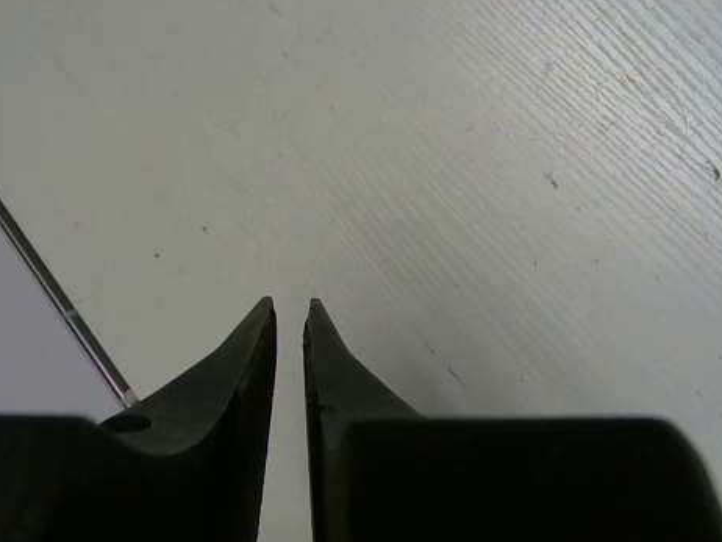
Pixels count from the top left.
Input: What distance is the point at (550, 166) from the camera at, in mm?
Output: ~272 mm
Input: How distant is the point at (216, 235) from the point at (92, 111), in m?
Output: ~0.110 m
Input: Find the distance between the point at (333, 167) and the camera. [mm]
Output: ~303 mm
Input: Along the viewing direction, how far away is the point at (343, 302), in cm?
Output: ~30.7 cm
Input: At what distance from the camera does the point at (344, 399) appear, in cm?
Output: ~8.7 cm
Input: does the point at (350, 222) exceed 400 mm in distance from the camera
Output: no
